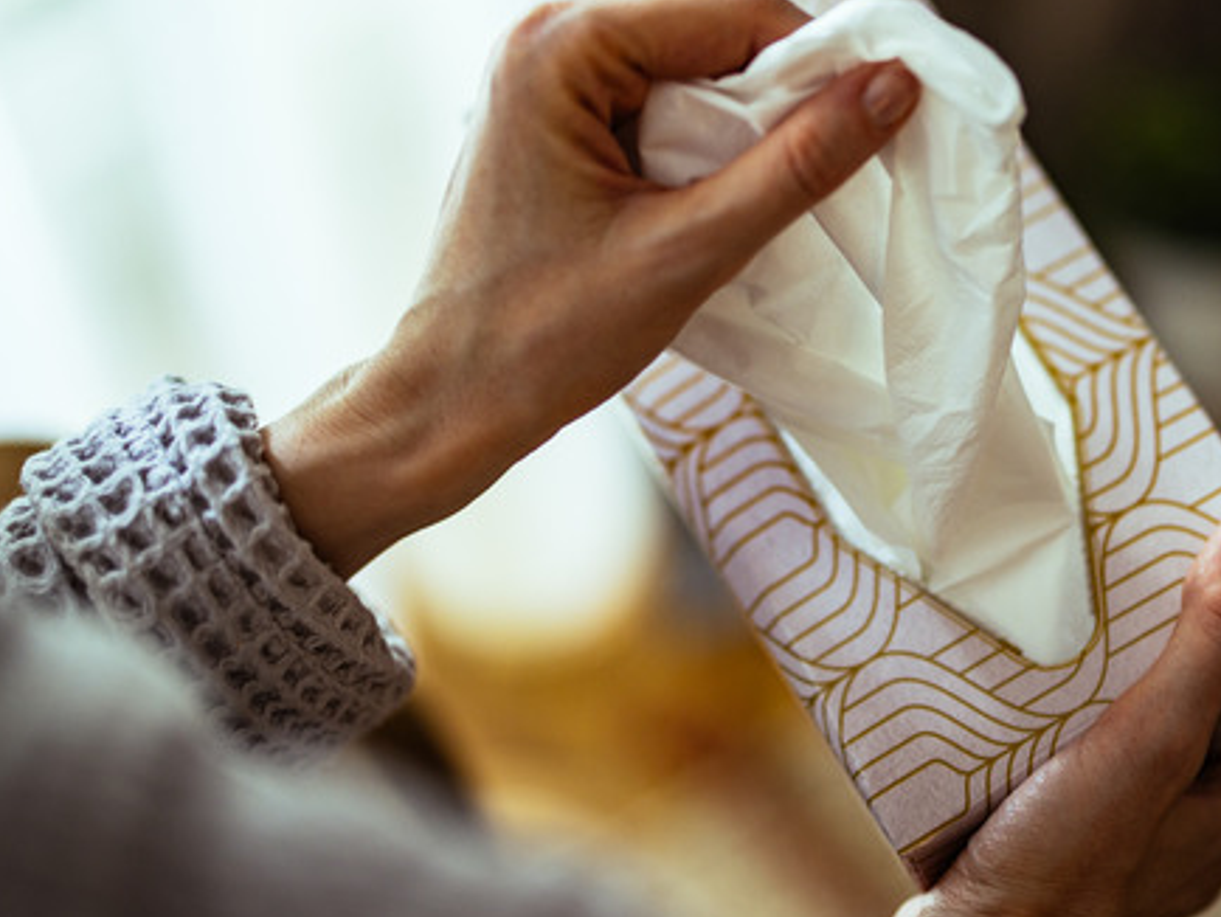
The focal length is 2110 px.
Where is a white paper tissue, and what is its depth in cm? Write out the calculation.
Location: (898, 322)
Edges: (797, 35), (1033, 659)
Size in pixels = √((1033 - 797)² + (659 - 35)²) = 667 px
True size ≈ 14.9 cm
Distance = focal length × true size / size in pixels = 2110 × 14.9 / 667 = 47.1 cm
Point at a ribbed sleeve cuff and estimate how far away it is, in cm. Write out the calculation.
Location: (218, 566)
Edges: (88, 428), (367, 727)
Size in pixels = √((367 - 88)² + (727 - 428)²) = 409 px
True size ≈ 8.7 cm
Distance = focal length × true size / size in pixels = 2110 × 8.7 / 409 = 44.9 cm
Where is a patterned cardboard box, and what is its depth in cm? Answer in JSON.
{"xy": [896, 634], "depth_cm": 47.6}
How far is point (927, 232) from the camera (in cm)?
46.0
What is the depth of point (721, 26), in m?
0.463
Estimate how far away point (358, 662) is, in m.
0.469
